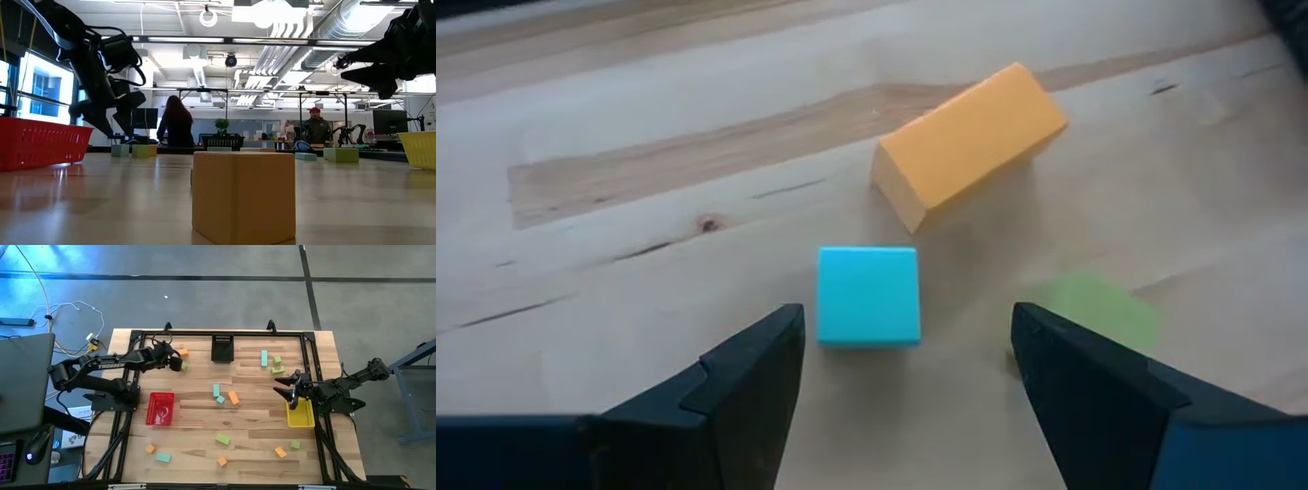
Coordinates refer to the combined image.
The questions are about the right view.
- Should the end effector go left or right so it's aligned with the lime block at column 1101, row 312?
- Right
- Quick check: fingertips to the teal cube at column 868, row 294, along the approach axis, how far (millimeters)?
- 23 millimeters
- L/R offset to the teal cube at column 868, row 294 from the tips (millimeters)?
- Left by 12 millimeters
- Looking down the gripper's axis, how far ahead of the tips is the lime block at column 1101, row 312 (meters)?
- 0.024 meters
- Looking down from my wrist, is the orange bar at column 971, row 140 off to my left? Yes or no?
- No
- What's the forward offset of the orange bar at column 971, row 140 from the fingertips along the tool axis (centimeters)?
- 5.3 centimeters
